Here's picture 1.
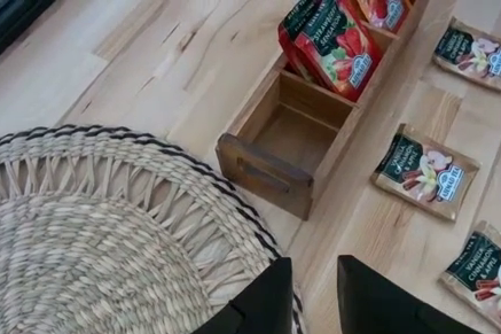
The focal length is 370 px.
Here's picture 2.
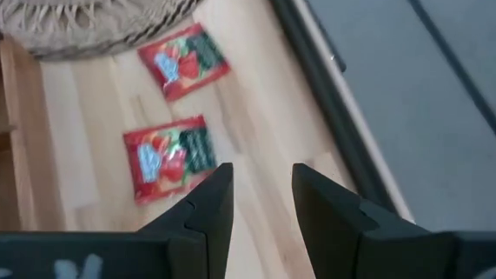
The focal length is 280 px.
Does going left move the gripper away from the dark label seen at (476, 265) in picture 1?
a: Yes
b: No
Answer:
a: Yes
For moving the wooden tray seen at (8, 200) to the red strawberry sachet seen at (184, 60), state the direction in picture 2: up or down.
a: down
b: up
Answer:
b: up
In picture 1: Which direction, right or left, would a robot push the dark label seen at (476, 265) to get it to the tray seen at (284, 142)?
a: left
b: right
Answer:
a: left
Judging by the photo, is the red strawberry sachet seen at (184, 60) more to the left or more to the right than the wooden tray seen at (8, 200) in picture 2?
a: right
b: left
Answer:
a: right
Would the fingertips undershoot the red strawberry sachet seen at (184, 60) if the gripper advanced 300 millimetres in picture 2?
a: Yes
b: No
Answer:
b: No
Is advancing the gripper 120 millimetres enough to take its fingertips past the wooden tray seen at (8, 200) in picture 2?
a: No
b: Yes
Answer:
b: Yes
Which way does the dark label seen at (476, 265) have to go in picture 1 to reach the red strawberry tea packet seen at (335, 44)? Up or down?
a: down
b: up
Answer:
b: up
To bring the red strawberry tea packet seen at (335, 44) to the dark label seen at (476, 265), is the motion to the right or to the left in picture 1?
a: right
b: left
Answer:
a: right
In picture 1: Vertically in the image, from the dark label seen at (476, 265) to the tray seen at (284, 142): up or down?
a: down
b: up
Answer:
b: up
